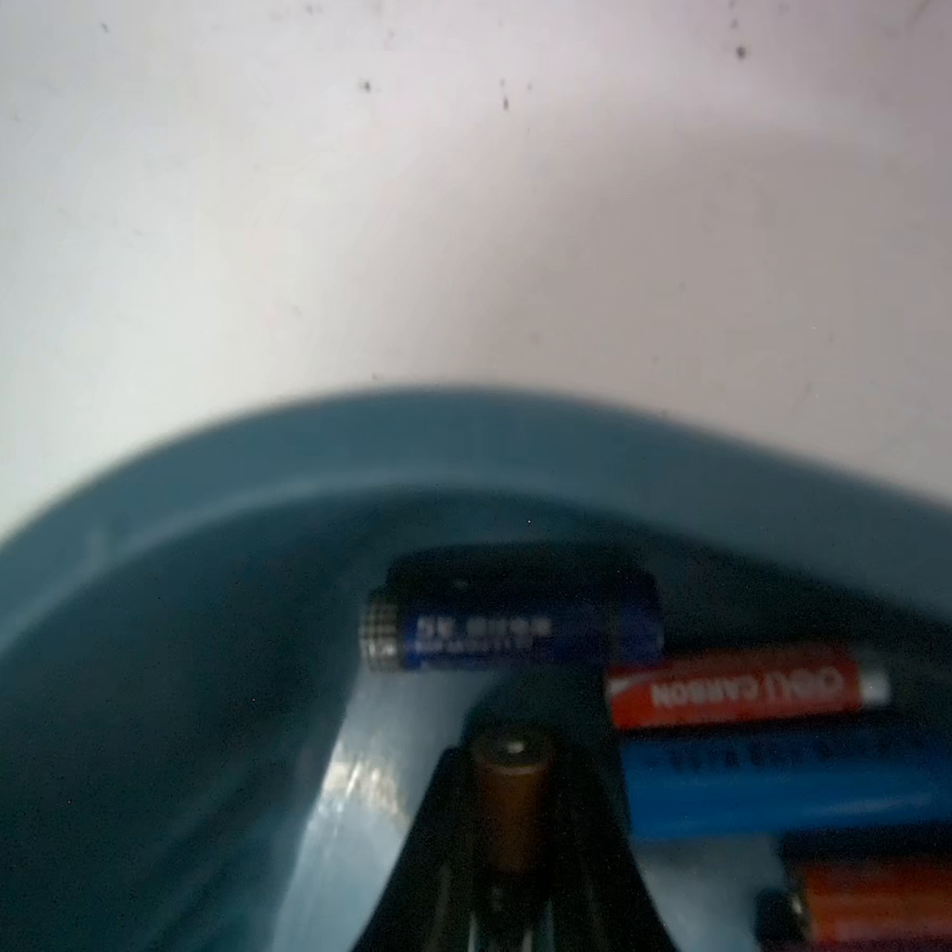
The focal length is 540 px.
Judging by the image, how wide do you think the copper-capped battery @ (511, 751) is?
0.4 inches
